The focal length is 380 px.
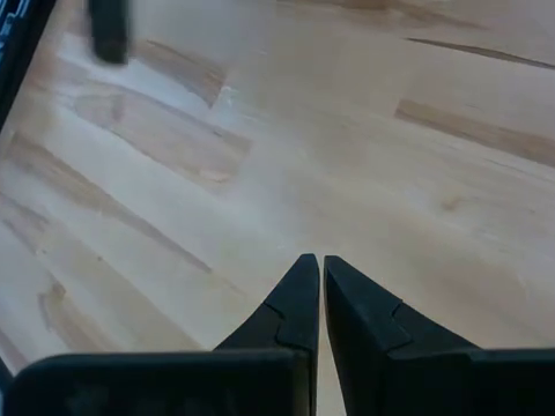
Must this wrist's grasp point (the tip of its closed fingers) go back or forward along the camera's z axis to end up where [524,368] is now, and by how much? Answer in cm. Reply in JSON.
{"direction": "back", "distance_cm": 7.5}

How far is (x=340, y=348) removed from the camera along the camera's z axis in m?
0.08

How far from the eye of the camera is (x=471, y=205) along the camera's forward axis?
0.585 ft

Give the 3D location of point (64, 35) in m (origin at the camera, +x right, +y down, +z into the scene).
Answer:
(-0.217, -0.176, 0.390)

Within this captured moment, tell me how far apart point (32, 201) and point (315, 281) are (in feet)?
1.23

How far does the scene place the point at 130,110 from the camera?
1.047ft

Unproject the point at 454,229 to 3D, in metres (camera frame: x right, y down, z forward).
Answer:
(0.088, 0.011, 0.180)

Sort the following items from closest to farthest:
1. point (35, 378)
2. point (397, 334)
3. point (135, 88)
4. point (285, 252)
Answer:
point (35, 378) → point (397, 334) → point (285, 252) → point (135, 88)

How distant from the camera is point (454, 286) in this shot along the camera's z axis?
177mm

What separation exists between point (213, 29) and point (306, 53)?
3.49 inches

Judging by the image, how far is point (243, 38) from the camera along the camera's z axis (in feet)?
0.88

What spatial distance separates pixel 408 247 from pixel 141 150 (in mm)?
219

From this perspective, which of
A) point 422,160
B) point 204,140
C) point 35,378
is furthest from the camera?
point 204,140

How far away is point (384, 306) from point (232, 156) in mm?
200

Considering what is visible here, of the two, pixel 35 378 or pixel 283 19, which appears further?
pixel 283 19

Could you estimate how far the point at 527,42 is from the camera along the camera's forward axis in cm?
17.6

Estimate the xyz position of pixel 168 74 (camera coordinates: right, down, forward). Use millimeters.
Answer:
(-87, -106, 303)

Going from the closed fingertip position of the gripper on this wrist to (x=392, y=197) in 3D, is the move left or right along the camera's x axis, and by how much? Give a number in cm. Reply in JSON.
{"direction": "right", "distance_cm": 4.6}

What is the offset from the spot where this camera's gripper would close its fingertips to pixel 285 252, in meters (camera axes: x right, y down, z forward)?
(-0.011, 0.008, 0.117)

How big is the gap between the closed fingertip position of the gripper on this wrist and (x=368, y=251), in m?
0.10

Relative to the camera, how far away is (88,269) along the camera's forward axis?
12.26 inches

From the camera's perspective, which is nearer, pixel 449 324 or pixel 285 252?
pixel 449 324

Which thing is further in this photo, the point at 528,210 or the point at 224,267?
the point at 224,267

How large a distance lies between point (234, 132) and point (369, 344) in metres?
0.21

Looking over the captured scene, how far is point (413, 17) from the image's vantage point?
0.21 metres

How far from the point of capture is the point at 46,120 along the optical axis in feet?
1.25

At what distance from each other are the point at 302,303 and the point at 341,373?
24 mm
